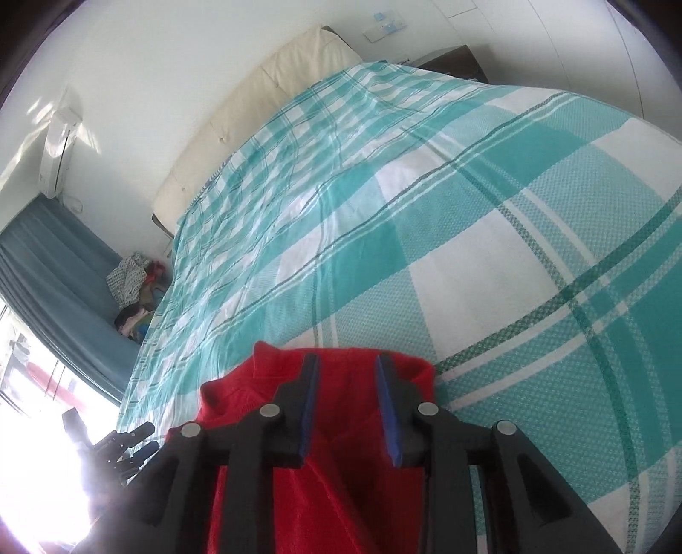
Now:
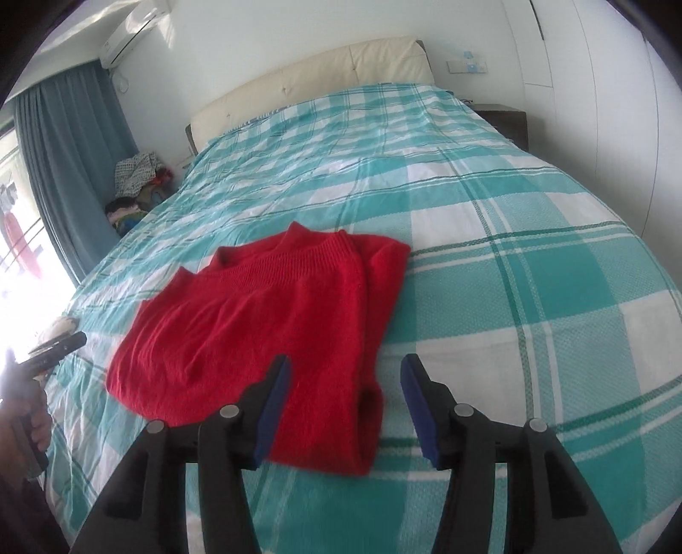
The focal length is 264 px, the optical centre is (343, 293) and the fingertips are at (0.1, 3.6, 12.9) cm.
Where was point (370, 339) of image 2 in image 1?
out of view
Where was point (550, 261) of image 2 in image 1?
[675, 305]
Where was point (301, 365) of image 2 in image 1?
out of view
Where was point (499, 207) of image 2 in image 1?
[548, 205]
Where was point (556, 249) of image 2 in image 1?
[675, 269]
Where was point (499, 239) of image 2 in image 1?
[583, 292]
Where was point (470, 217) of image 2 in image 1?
[511, 246]
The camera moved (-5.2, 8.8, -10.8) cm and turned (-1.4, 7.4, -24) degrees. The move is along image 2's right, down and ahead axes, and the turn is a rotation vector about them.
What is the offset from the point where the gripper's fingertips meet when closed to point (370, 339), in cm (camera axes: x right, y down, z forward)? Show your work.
Match in image 1: out of view, so can't triangulate
Depth ~ 18.0 cm
Right of the camera = (x - centre x) * depth / focal length = (370 - 343) * 18.0 / 264 = 1.8 cm
Down from the camera = (y - centre y) * depth / focal length = (339 - 293) * 18.0 / 264 = 3.1 cm
From the fingertips = (right, down, depth) - fingertips = (1.8, 3.1, 18.0) - (0.1, 3.6, 12.9) = (1.7, -0.5, 5.1) cm
Between the fingers? no
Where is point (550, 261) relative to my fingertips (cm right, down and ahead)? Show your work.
Match in image 1: (675, 305)
Lens distortion: too large to triangulate
Depth ~ 16.6 cm
Right of the camera ~ 17.0 cm
Down from the camera ~ -2.6 cm
From the fingertips = (right, down, depth) - fingertips = (17.0, -2.6, 16.6) - (0.1, 3.6, 12.9) = (16.9, -6.2, 3.7) cm
Between the fingers? no
